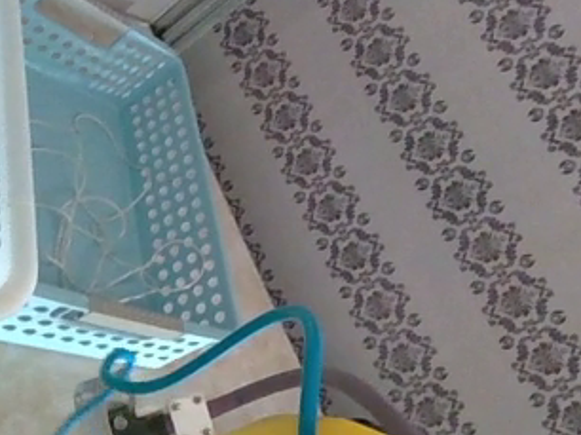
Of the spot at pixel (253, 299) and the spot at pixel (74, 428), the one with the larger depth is the spot at pixel (253, 299).
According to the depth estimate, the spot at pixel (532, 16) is 72.0 centimeters from the camera.
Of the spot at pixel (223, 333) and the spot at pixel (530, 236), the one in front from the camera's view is the spot at pixel (223, 333).
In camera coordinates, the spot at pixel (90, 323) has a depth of 45.5 centimeters.
